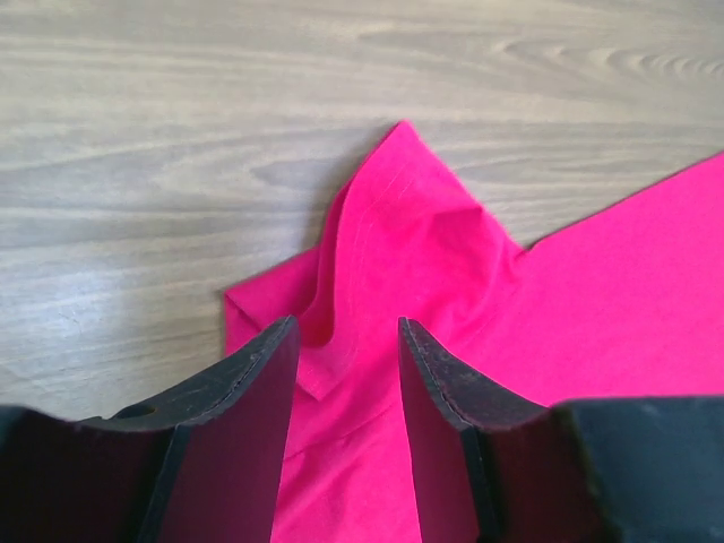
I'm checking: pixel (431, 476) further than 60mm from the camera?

Yes

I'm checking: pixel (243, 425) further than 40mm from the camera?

Yes

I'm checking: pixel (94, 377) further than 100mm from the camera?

Yes

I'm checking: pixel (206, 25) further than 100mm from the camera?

Yes

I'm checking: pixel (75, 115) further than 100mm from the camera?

Yes

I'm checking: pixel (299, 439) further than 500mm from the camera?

No

